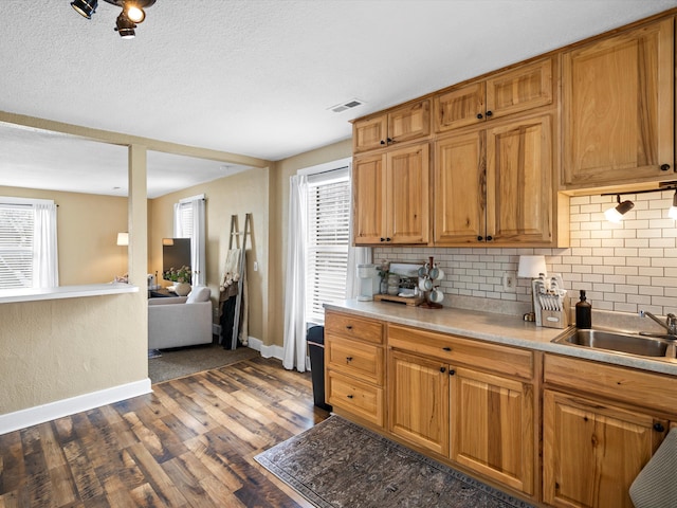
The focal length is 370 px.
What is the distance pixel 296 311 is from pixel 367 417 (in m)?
1.72

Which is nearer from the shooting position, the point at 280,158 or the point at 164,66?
the point at 164,66

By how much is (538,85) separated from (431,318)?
1524 millimetres

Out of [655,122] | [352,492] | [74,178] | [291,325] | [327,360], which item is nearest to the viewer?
[655,122]

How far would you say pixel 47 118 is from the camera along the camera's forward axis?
10.0 ft

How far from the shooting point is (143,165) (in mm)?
3602

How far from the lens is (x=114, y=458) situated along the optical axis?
2496 millimetres

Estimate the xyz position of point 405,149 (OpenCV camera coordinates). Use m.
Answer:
(0.50, -0.78, 2.79)

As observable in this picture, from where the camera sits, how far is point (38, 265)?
269 inches

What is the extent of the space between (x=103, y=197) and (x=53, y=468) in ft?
21.1

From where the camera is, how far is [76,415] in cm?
317

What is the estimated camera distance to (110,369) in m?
3.44

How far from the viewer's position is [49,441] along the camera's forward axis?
2.73m

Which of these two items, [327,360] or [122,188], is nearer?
[327,360]

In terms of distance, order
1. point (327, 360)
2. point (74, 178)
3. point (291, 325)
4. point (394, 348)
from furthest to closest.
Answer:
point (74, 178)
point (291, 325)
point (327, 360)
point (394, 348)

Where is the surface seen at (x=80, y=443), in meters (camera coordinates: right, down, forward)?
(-1.86, 1.37, 2.69)

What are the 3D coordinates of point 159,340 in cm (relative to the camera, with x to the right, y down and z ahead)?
(-232, 112, 482)

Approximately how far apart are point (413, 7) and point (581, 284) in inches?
72.1

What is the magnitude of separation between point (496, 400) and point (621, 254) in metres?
1.10

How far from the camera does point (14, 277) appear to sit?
671 centimetres

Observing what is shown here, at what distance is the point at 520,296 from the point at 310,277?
230 centimetres

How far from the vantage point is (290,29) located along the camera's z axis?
6.01ft
